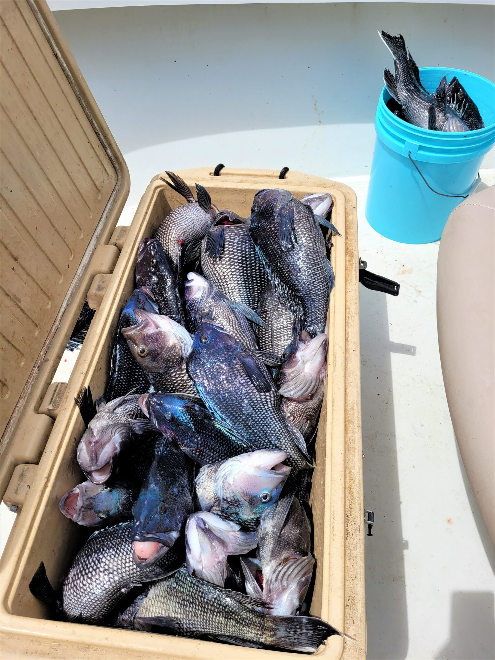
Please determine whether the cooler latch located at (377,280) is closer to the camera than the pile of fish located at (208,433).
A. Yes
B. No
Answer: B
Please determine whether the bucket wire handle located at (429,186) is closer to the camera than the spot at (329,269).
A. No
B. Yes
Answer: A
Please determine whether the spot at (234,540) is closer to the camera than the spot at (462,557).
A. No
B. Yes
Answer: B
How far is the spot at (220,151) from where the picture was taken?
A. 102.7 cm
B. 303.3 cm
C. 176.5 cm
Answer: C
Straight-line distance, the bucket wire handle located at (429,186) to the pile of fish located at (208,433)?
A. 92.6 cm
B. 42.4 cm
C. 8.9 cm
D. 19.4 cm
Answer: A
